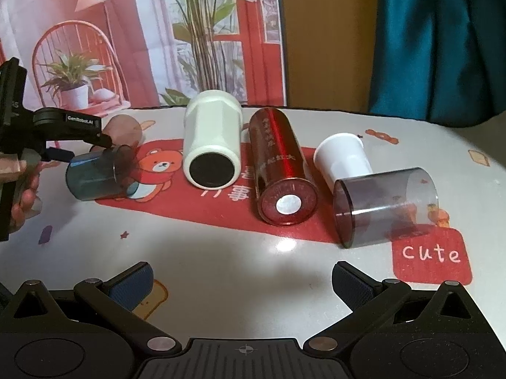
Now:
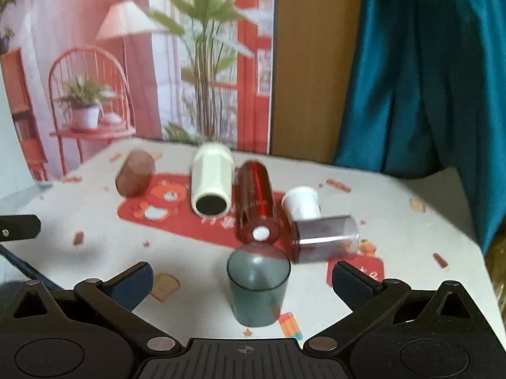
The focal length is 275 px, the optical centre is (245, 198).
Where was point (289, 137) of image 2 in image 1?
[310, 88]
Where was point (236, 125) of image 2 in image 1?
[245, 82]
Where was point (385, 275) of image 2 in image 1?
[468, 255]
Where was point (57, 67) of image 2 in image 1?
[39, 49]
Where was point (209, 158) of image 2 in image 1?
[207, 106]
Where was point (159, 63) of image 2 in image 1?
[147, 23]
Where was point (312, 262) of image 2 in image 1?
[369, 242]
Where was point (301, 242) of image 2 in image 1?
[353, 211]
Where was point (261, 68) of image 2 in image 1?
[266, 13]
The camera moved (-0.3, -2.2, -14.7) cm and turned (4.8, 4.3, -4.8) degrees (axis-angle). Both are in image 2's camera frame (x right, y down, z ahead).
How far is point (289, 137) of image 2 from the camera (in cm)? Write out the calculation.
Same point in image 1: (310, 88)
Lens distortion: too large to triangulate
Depth ≈ 82.5 cm
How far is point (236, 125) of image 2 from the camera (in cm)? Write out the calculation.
Same point in image 1: (245, 82)
Lens distortion: too large to triangulate
Depth ≈ 89.5 cm
